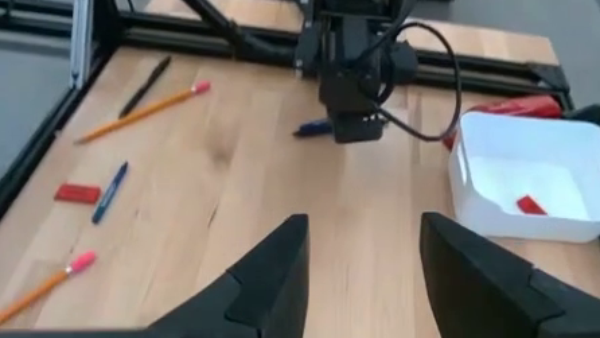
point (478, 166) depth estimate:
590 millimeters
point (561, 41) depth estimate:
2330 millimeters
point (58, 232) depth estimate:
512 millimeters
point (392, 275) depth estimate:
488 millimeters
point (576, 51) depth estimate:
2271 millimeters
